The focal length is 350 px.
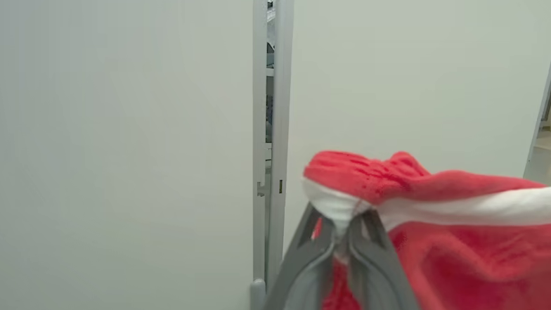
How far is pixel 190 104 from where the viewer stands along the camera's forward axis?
724mm

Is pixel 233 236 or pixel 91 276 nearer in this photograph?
pixel 91 276

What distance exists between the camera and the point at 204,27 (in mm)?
696

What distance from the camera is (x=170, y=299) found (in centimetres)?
80.7

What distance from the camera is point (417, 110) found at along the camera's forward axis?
3.109 ft

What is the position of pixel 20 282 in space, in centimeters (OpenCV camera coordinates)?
(-47.2, 23.8, 68.3)

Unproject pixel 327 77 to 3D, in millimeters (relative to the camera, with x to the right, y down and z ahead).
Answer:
(124, -184, 818)

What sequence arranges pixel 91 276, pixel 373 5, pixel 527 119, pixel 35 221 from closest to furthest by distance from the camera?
pixel 35 221, pixel 91 276, pixel 373 5, pixel 527 119

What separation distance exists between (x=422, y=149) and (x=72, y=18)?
0.87 metres

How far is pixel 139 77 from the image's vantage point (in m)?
0.68

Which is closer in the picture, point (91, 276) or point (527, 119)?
point (91, 276)

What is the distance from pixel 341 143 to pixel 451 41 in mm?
455

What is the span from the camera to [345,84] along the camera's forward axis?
0.84 m

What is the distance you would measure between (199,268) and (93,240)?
22.7cm

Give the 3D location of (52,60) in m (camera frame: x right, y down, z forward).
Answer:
(-0.363, -0.154, 0.624)

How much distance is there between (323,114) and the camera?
0.84 meters

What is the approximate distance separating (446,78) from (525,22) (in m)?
0.39

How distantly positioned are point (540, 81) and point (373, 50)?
0.78m

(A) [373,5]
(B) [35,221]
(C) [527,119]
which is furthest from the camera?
(C) [527,119]

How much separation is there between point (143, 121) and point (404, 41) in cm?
65.2

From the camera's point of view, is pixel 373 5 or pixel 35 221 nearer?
pixel 35 221

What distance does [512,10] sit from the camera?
3.282 feet

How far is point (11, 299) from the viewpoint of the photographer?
0.68 meters
